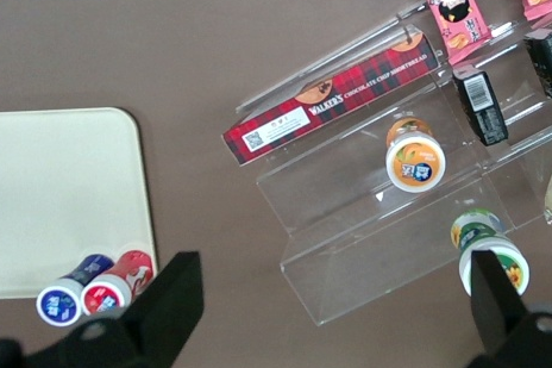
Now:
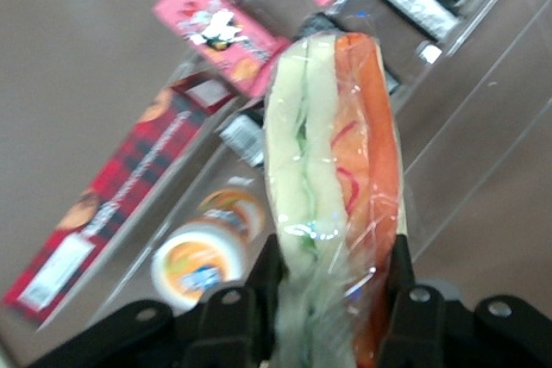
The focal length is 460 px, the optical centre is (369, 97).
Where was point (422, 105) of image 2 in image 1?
[546, 116]
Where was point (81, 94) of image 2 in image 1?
[301, 5]
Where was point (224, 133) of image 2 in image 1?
[464, 82]
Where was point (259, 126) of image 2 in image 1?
[489, 87]
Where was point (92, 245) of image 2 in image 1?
[308, 121]
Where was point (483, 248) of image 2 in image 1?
[540, 236]
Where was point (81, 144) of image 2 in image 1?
[282, 42]
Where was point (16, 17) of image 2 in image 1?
out of view
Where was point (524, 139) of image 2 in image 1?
out of view
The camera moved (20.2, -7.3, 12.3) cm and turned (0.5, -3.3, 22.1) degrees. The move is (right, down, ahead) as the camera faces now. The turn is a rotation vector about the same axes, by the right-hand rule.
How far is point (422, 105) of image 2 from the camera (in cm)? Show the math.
In image 1: (546, 116)
Lens distortion: small
Without the rotation = (546, 116) rotated by (-0.5, 3.3, -22.1) degrees = (571, 46)
Disparity in x = 571 - 422 = 149 px
Pixels from centre = 571 - 369 = 202 px
Depth = (focal length · move right - pixels from centre · move ahead) / disparity = (460 · 20.2 - 202 · 12.3) / 149 = (9292 - 2484.6) / 149 = 6807.4 / 149 = 45.7 cm
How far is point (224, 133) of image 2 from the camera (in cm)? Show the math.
In image 1: (464, 82)
Lens distortion: small
Without the rotation = (464, 82) rotated by (-0.5, 3.3, -22.1) degrees = (479, 46)
Disparity in x = 479 - 224 = 255 px
Pixels from centre = 479 - 369 = 110 px
Depth = (focal length · move right - pixels from centre · move ahead) / disparity = (460 · 20.2 - 110 · 12.3) / 255 = (9292 - 1353) / 255 = 7939 / 255 = 31.1 cm
